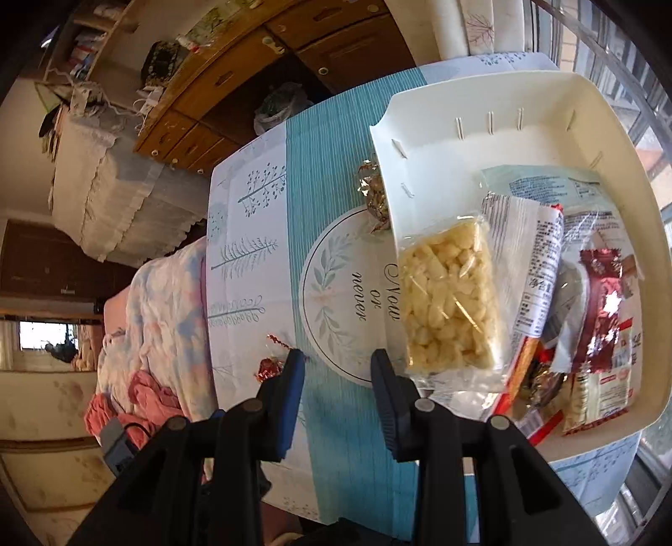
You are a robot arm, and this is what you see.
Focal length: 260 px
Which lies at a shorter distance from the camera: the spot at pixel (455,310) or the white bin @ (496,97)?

The spot at pixel (455,310).

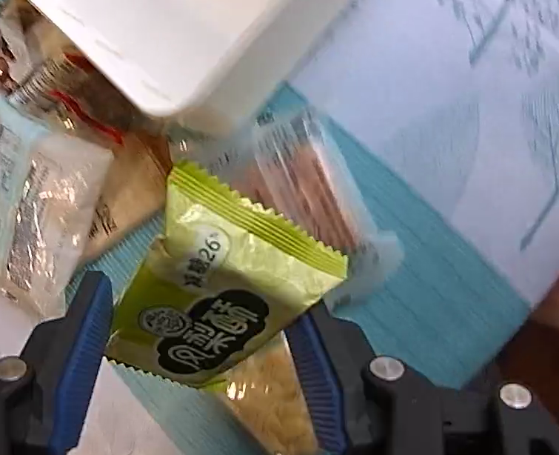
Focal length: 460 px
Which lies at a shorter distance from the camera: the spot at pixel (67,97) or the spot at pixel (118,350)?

The spot at pixel (118,350).

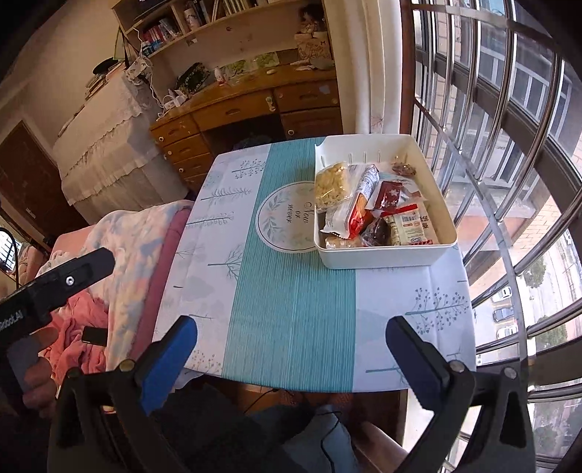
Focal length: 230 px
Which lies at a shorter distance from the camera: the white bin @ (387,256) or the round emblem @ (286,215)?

The white bin.

